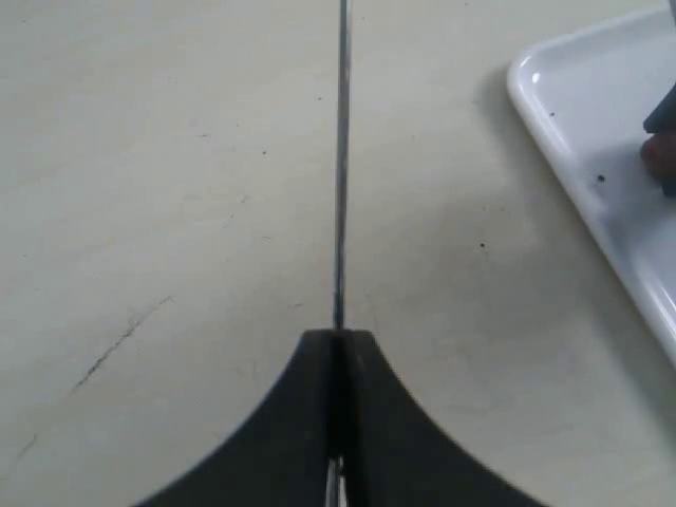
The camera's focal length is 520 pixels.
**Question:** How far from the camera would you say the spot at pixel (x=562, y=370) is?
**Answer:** Around 23.8 cm

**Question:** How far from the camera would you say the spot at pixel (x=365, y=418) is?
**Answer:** Around 8.0 cm

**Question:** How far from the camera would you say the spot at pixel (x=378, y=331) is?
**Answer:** Around 25.9 cm

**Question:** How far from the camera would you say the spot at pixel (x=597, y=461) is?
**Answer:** Around 21.9 cm

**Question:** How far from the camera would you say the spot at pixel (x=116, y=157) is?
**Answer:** Around 34.2 cm

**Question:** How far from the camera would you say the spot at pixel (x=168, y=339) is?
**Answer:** Around 27.5 cm

